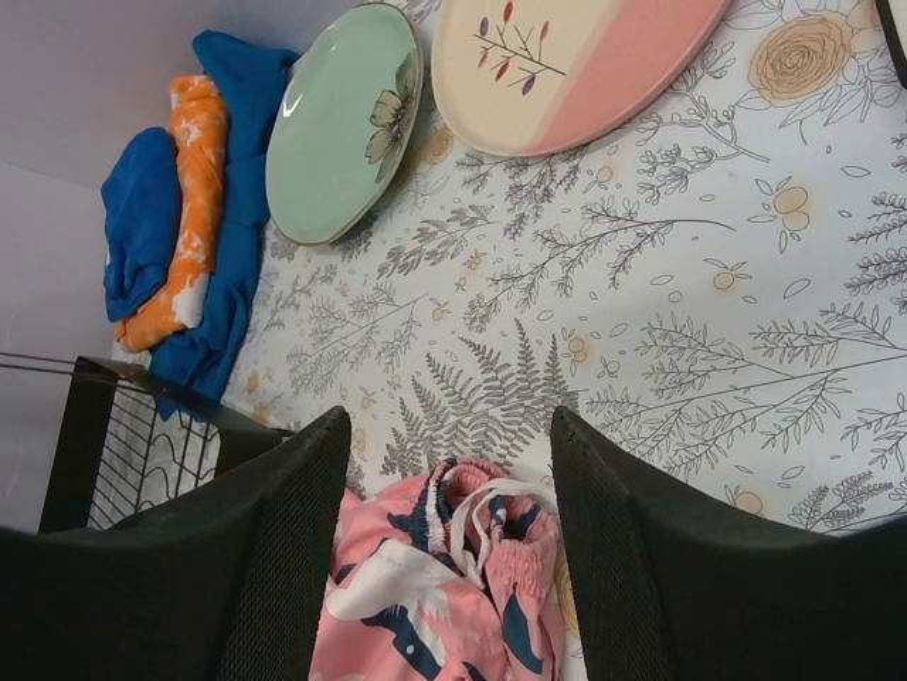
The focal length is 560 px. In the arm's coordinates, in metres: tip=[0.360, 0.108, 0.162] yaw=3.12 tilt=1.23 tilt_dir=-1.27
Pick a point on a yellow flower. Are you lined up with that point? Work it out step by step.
Yellow flower: at (798, 60)
Going straight down, the gripper lands at: (665, 445)
Offset right in the picture ≈ 0.075 m
Offset up in the picture ≈ 0.164 m
Picture right, in the arm's axes = (cos(yaw), sin(yaw)) = (cos(3.12), sin(3.12)) = (-1.000, 0.022)
Picture up, in the arm's axes = (-sin(yaw), cos(yaw)) = (-0.022, -1.000)
Move = offset right × picture right + offset up × picture up = 0.075 × (-1.000, 0.022) + 0.164 × (-0.022, -1.000) = (-0.079, -0.162) m
Target = tip + move = (0.360, 0.108) + (-0.079, -0.162) = (0.281, -0.054) m
Length of the move = √((-0.079)² + (-0.162)²) = 0.180 m
Lined up (within 0.02 m)? 0.180 ≥ 0.02, so no
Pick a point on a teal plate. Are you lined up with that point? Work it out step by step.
Teal plate: at (350, 98)
Going straight down, the gripper lands at: (665, 445)
Offset right in the picture ≈ -0.229 m
Offset up in the picture ≈ 0.290 m
Picture right, in the arm's axes = (cos(yaw), sin(yaw)) = (cos(3.12), sin(3.12)) = (-1.000, 0.022)
Picture up, in the arm's axes = (-sin(yaw), cos(yaw)) = (-0.022, -1.000)
Move = offset right × picture right + offset up × picture up = -0.229 × (-1.000, 0.022) + 0.290 × (-0.022, -1.000) = (0.223, -0.295) m
Target = tip + move = (0.360, 0.108) + (0.223, -0.295) = (0.583, -0.187) m
Length of the move = √(0.223² + (-0.295)²) = 0.370 m
Lined up (within 0.02 m)? 0.370 ≥ 0.02, so no
